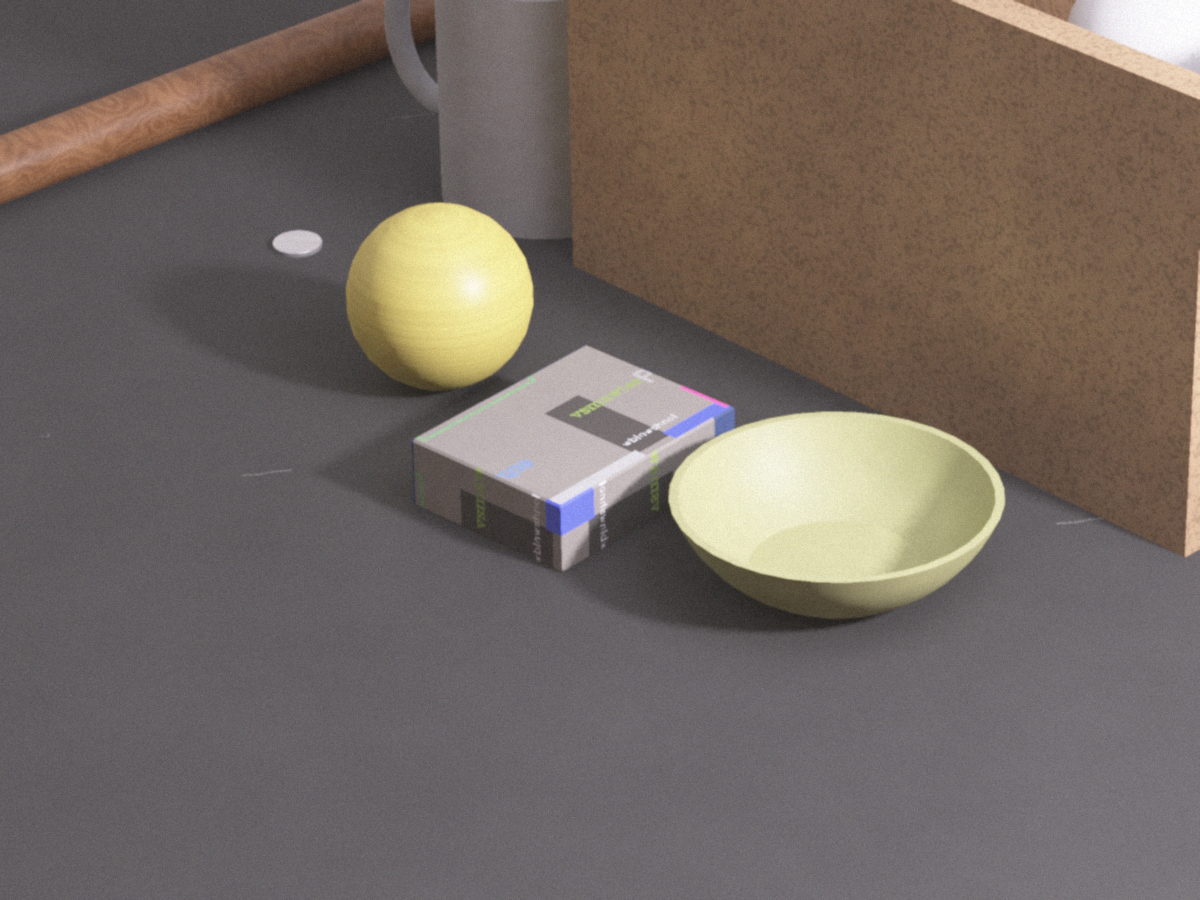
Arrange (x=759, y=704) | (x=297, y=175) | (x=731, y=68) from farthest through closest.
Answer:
(x=297, y=175) > (x=731, y=68) > (x=759, y=704)

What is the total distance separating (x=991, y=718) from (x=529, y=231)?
14.54 inches

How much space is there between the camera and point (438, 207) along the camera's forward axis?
1740mm

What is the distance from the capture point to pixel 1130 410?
1.645m

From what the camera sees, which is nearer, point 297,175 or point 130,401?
point 130,401

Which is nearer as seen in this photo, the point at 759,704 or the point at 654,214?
the point at 759,704

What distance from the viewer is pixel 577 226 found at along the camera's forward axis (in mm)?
1831

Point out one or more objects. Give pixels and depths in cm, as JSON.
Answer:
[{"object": "coin", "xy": [297, 244], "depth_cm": 185.6}, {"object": "ball", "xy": [439, 296], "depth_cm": 171.8}]

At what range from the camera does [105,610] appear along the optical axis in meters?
1.635

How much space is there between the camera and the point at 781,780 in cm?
154.0

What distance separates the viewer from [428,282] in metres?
1.718

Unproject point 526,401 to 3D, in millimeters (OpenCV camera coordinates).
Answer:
(-25, -17, 1699)

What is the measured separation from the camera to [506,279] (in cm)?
172.9

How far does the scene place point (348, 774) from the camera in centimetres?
154.7

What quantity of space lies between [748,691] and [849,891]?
0.380 ft

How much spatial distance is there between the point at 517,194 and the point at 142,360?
16.5cm

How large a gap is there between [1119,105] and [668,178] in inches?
9.24

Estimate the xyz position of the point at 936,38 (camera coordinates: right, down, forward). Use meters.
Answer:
(0.113, -0.138, 1.649)
